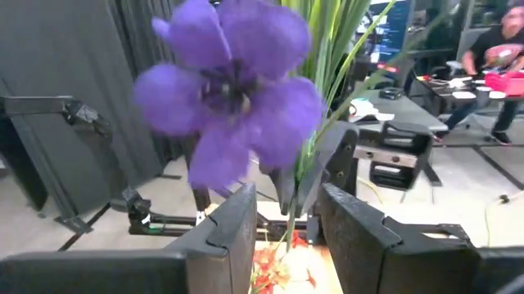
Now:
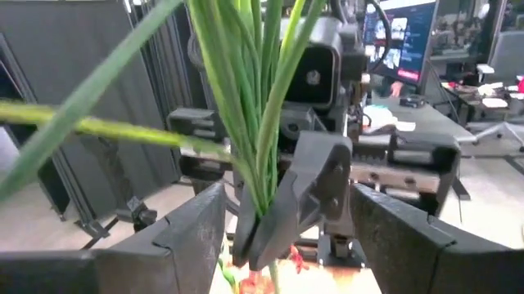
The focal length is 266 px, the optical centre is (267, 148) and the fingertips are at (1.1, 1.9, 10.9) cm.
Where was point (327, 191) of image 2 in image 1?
[337, 166]
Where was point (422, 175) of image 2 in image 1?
[404, 154]
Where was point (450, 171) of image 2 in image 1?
[425, 153]
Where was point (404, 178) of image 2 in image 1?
[391, 156]
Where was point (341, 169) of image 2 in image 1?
[349, 148]
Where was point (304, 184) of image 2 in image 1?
[325, 159]
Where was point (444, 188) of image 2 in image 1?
[419, 166]
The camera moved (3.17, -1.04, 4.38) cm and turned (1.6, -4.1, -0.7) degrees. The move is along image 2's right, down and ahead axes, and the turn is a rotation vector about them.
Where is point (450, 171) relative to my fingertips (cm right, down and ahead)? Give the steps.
Match in image 1: (425, 153)
Lens distortion: too large to triangulate
Depth by eye ≈ 14.9 cm
Right of the camera = (x - centre x) * depth / focal length = (450 - 267) * 14.9 / 266 = 10.3 cm
Down from the camera = (y - centre y) * depth / focal length = (171 - 148) * 14.9 / 266 = 1.3 cm
Offset = (right, down, depth) - fingertips = (10.3, 1.3, 14.9) - (1.1, 1.9, 10.9) = (9.2, -0.6, 4.0) cm
Between the fingers? no
